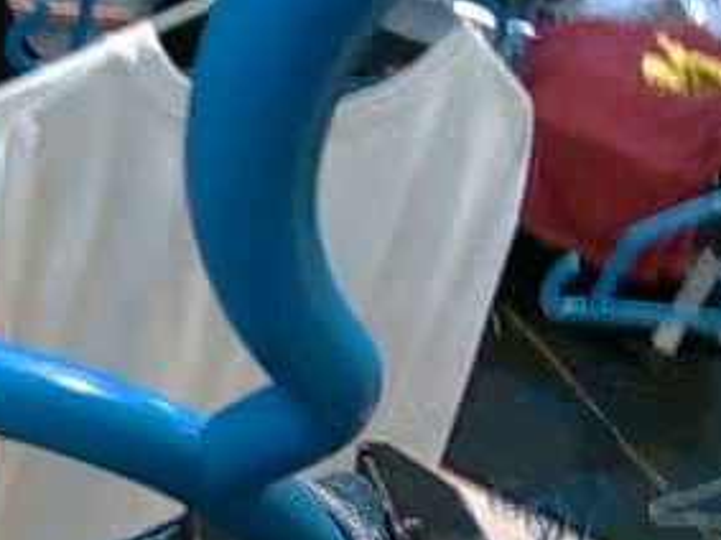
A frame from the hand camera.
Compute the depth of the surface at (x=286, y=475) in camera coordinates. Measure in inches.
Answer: 2.8 inches
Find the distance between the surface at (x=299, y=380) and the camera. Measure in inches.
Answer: 2.6 inches
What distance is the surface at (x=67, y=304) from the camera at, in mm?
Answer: 479 millimetres
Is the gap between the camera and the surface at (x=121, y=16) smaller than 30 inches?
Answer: yes
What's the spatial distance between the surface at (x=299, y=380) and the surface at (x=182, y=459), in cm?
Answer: 1.2 centimetres
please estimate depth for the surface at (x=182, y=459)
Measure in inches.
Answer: 2.8 inches
